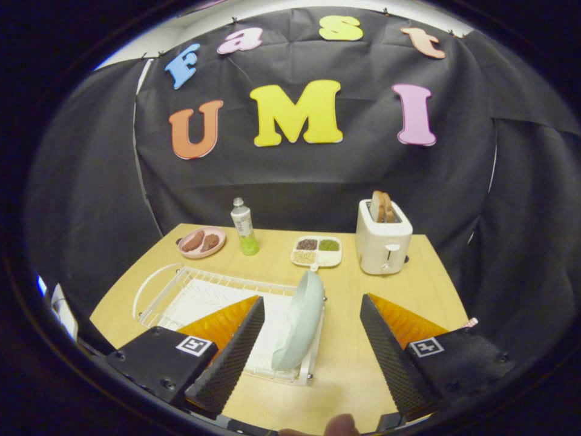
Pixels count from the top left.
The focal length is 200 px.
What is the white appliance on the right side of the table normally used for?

Toasting bread

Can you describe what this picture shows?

Two gripper jaws reach over a light wooden table holding a white rack with a pale green dish, a bottle, a toaster and plates of food, with colourful letters on a black curtain behind.

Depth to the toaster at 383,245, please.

45.5cm

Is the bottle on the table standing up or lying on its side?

The bottle is standing upright.

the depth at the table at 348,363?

25.9cm

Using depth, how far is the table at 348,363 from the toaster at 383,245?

34.2cm

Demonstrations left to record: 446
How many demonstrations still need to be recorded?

There are 446 demonstrations left to record.

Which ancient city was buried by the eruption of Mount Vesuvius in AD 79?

Pompeii was buried by the eruption of Mount Vesuvius in AD 79.

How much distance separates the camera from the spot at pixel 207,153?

79.4cm

